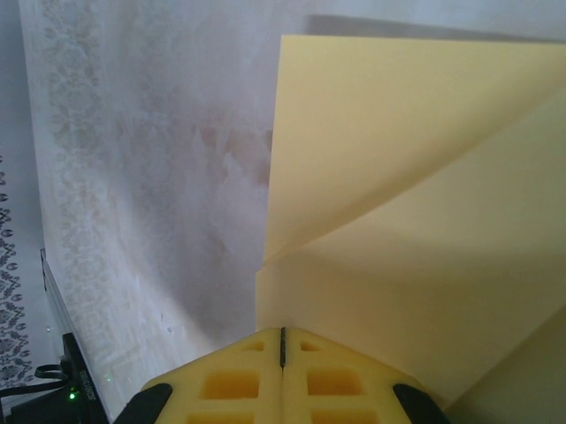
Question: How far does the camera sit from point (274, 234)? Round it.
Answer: about 10 cm

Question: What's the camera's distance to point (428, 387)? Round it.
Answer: about 7 cm

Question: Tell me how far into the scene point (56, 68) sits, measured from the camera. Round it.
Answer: about 30 cm

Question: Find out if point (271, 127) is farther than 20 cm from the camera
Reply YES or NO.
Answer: NO

